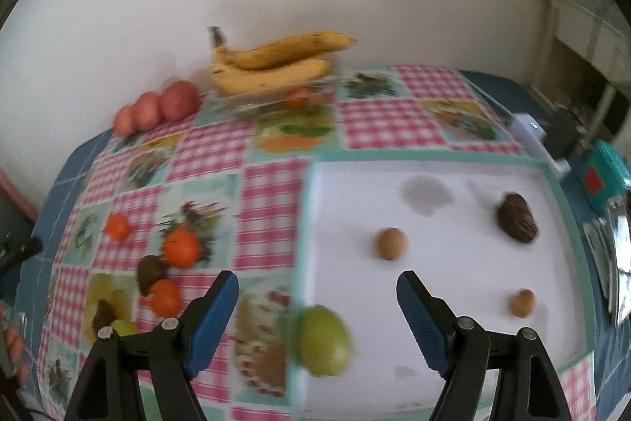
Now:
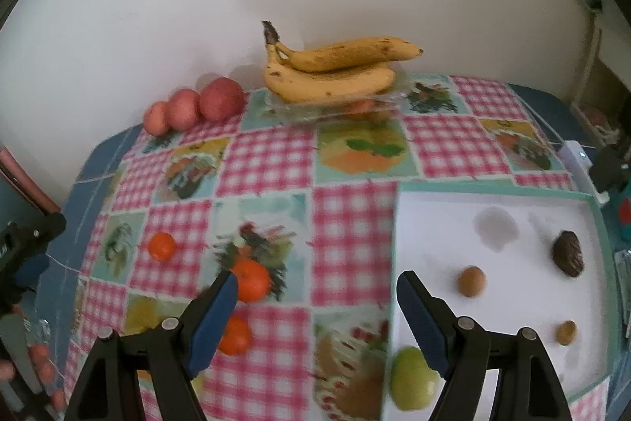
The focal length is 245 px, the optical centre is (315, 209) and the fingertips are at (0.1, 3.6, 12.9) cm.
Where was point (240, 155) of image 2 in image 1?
[189, 146]
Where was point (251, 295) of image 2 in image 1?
[180, 259]
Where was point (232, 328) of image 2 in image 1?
[162, 289]
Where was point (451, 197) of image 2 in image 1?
[371, 166]
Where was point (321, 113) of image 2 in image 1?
[258, 103]
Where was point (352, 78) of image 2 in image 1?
[285, 70]
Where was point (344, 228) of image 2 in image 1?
[269, 200]
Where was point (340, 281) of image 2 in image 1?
[261, 248]
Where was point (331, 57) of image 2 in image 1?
[269, 53]
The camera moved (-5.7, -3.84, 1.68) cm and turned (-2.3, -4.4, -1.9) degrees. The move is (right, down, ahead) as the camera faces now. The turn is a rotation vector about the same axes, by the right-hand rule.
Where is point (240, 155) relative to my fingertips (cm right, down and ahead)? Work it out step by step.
In image 1: (189, 146)
Lens distortion: too large to triangulate
Depth by eye ≈ 31.0 cm
Right of the camera ≈ -10.0 cm
Down from the camera ≈ -7.1 cm
Offset = (right, down, depth) − fingertips = (-10.0, -7.1, 31.0) − (0.1, 3.6, 12.9) = (-10.1, -10.7, 18.1) cm
Between the fingers? no
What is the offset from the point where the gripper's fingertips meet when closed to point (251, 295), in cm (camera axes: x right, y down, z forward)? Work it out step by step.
In image 1: (180, 259)
Lens distortion: large, but it has little effect on this depth
Without the rotation = (180, 259) rotated by (2.3, 4.4, 1.9) degrees = (203, 243)
Parallax in y = 243 − 295 = -52 px
Pixels from centre = 243 − 209 = 34 px
Depth = (focal length × move down − pixels from centre × move ahead) / parallax = (245 × (-3.84) − 34 × 1.68) / (-52) = (-940.8 − 57.12) / (-52) = -997.92 / (-52) = 19.2 cm
Right of the camera ≈ -5.5 cm
Down from the camera ≈ 7.3 cm
Offset = (right, down, depth) − fingertips = (-5.5, 7.3, 19.2) − (0.1, 3.6, 12.9) = (-5.6, 3.7, 6.3) cm
Between the fingers? no
